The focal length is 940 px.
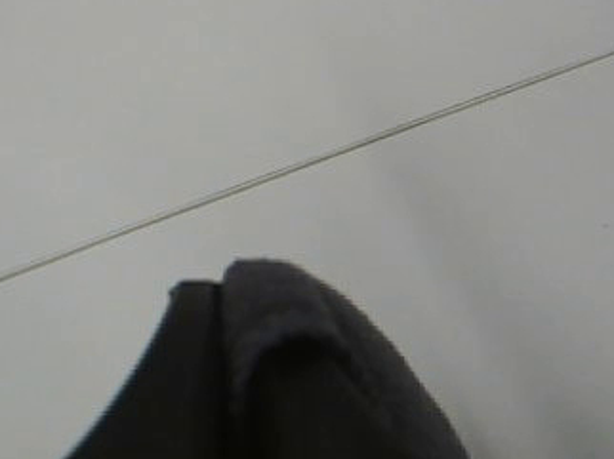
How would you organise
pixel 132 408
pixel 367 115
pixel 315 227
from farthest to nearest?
pixel 367 115
pixel 315 227
pixel 132 408

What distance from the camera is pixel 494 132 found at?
0.494 m

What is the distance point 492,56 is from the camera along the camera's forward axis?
0.521m

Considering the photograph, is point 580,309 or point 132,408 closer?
point 132,408

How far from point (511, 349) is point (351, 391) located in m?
0.350

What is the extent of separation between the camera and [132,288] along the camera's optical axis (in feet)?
1.540

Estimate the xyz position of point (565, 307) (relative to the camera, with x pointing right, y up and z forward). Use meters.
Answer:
(0.113, -0.033, 0.439)

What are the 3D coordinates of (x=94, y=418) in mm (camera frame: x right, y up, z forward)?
(-97, -85, 437)

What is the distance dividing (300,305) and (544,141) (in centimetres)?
40.1

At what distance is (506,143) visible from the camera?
1.606ft

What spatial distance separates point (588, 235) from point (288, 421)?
393 millimetres

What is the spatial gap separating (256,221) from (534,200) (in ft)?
0.447

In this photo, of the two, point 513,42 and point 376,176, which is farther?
point 513,42

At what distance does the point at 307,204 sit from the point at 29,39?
0.224 metres

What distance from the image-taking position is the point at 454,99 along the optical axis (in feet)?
1.668

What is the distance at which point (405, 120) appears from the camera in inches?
19.85

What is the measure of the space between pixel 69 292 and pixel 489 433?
208 millimetres

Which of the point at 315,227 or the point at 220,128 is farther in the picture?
the point at 220,128

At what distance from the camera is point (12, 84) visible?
0.555 metres

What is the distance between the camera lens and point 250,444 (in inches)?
3.93

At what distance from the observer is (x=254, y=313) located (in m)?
0.107

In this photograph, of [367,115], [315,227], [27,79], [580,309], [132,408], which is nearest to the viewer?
[132,408]

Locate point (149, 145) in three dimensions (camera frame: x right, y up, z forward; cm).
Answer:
(-8.7, 4.6, 51.6)
